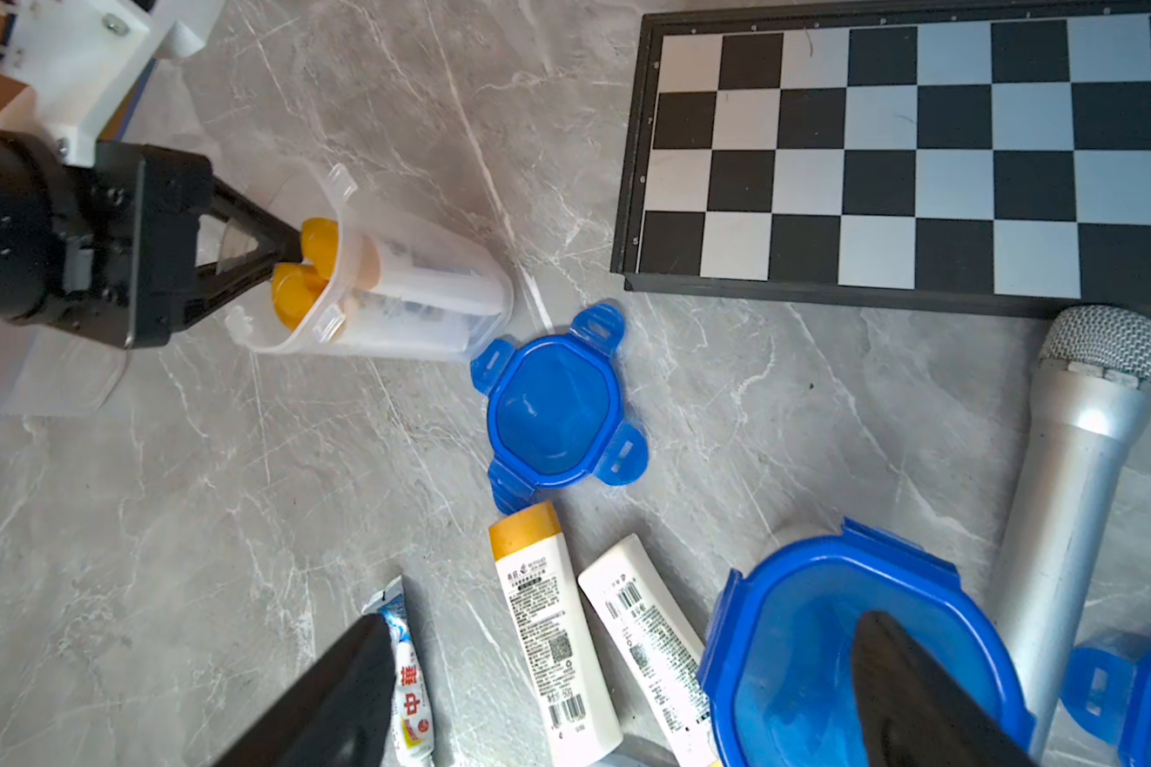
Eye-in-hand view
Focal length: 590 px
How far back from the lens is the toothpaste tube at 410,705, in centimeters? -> About 32.7 centimeters from the camera.
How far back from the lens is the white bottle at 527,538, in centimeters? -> About 32.3 centimeters from the camera.
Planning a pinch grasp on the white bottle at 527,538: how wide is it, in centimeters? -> Around 3.5 centimeters across.
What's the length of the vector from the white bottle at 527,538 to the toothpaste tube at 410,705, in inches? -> That's roughly 4.4 inches.
